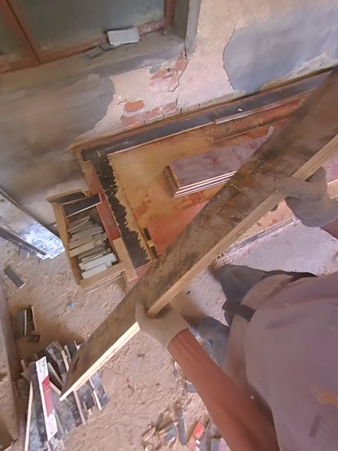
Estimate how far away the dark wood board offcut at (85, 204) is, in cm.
90.6
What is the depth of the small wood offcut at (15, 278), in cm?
139.2
